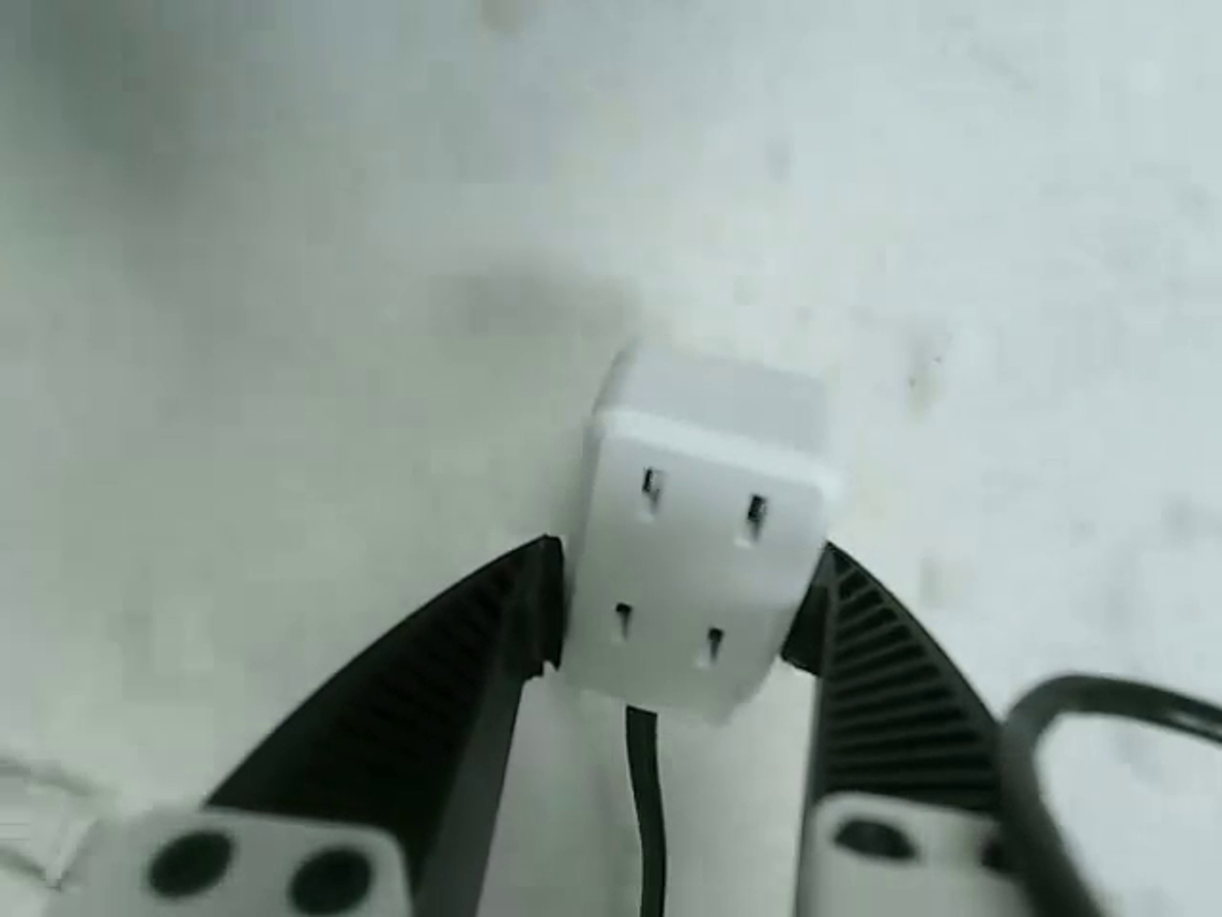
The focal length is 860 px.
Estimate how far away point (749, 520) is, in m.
0.114
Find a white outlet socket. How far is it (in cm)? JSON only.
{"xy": [701, 556], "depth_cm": 11.8}
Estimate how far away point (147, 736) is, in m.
0.248
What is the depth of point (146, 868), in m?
0.071
